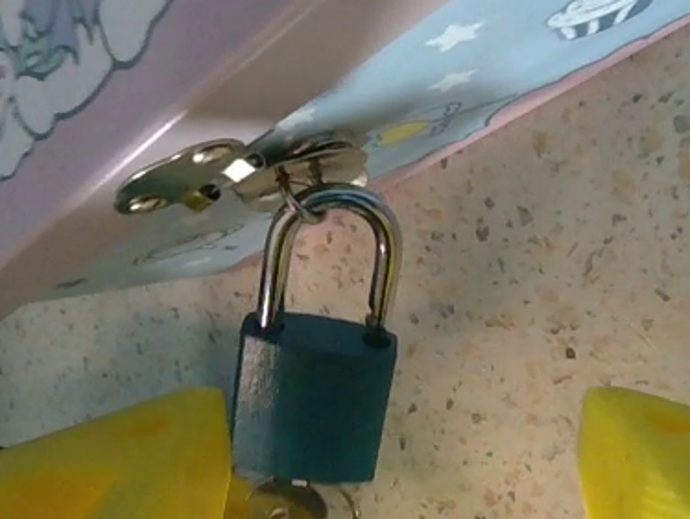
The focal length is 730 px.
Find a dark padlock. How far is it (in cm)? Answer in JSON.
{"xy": [312, 381], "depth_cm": 10.9}
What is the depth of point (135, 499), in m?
0.064
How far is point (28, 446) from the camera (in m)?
0.074
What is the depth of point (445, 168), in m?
0.145
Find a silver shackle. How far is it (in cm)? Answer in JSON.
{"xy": [334, 196], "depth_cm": 9.8}
